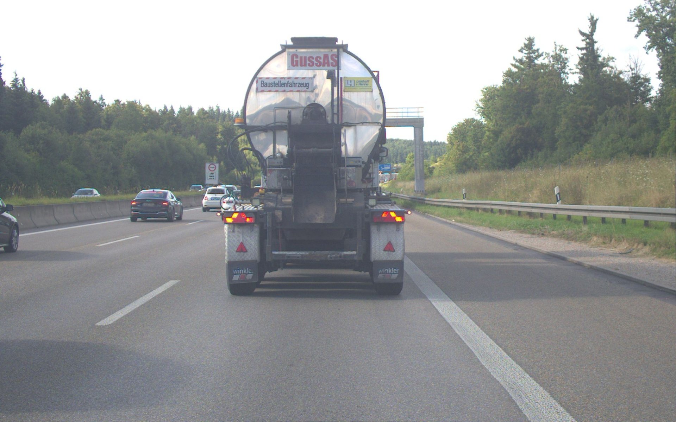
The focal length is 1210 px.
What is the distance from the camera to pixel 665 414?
8.11 metres

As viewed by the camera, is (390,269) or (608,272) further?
(608,272)

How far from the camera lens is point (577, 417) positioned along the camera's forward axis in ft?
26.1

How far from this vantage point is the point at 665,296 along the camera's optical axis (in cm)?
1711

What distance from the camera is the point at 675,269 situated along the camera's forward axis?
21.1 m

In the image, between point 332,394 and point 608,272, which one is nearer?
point 332,394

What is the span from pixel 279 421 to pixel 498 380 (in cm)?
237

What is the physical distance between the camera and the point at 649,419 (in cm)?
794

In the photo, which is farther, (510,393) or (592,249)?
(592,249)

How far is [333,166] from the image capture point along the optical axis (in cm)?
1656

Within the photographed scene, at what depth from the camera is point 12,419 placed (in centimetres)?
789

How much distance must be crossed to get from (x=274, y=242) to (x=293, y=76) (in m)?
2.30

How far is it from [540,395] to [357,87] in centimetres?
850

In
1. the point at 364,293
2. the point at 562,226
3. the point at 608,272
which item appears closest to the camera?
the point at 364,293

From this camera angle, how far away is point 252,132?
16.2m

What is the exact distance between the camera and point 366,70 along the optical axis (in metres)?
16.6

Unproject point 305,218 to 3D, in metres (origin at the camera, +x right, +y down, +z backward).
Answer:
(-0.40, 0.15, -16.00)

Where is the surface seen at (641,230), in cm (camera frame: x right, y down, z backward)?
(737, 56, -2907)

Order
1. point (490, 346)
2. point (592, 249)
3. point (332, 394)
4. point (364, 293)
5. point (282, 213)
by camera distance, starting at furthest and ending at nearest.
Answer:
point (592, 249) > point (364, 293) > point (282, 213) > point (490, 346) > point (332, 394)

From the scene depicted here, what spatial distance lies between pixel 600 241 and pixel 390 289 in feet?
52.6

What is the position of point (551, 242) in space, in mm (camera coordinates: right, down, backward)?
(5714, 933, -31918)

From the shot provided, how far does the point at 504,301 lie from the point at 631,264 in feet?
24.3

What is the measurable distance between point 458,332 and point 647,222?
2198cm
